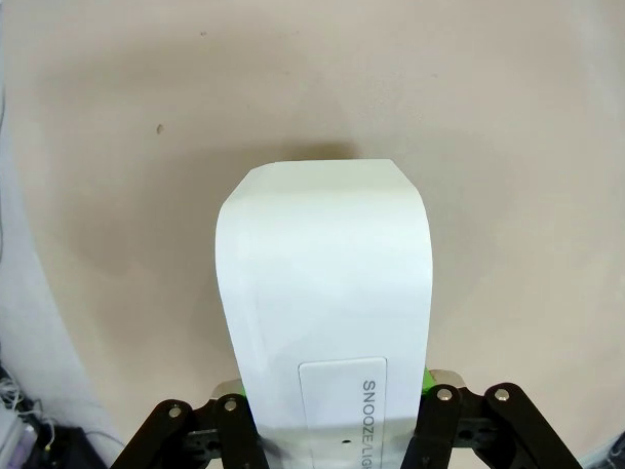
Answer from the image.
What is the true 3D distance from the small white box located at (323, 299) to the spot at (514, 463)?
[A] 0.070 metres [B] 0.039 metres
A
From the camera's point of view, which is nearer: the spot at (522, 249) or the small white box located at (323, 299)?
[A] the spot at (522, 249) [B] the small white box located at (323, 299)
B
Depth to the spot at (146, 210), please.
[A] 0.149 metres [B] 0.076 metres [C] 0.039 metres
A
